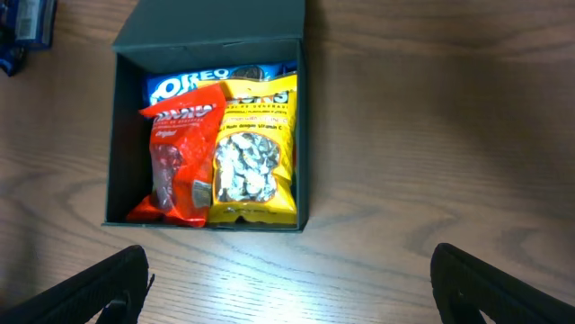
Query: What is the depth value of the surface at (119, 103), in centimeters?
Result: 31.0 cm.
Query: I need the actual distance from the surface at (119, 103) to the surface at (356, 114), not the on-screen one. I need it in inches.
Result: 10.3 in.
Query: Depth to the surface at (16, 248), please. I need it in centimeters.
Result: 38.7 cm.
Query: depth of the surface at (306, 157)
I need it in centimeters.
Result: 32.8 cm.
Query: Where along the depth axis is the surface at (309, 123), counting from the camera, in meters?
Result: 0.347 m.
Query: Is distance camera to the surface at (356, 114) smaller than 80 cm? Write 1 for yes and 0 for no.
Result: 1
